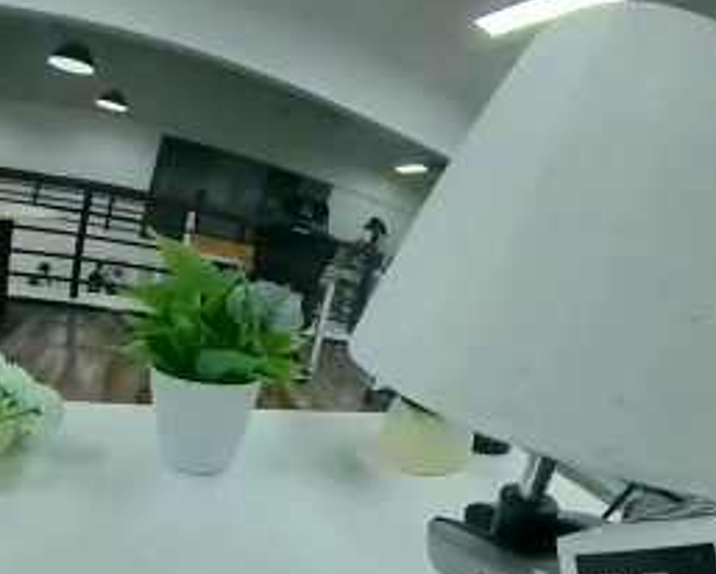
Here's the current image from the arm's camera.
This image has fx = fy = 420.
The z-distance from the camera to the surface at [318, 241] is 2824 mm.
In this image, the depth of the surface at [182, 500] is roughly 342 mm.
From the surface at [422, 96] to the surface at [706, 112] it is 4426 mm.
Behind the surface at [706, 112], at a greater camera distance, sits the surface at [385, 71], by 3838 mm.
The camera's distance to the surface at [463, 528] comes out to 208 mm.
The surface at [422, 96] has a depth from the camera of 4118 mm.
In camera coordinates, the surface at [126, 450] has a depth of 401 mm.
